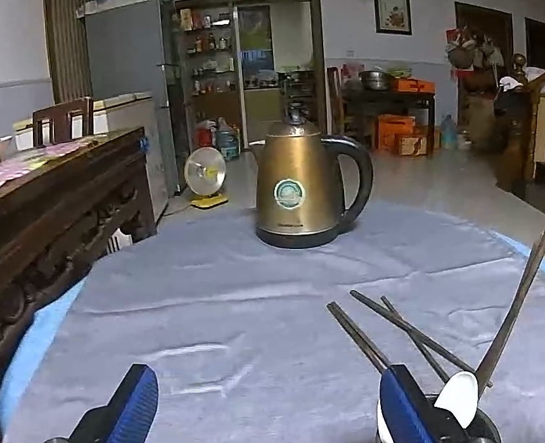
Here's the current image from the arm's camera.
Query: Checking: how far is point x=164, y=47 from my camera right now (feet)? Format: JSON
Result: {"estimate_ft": 9.1}
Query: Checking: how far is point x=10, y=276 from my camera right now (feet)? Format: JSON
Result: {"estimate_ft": 1.5}
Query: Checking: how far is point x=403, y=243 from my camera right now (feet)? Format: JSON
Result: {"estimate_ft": 2.2}
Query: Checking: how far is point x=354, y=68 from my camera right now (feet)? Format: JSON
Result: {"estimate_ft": 14.7}
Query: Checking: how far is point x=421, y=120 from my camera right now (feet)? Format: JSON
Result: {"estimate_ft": 14.1}
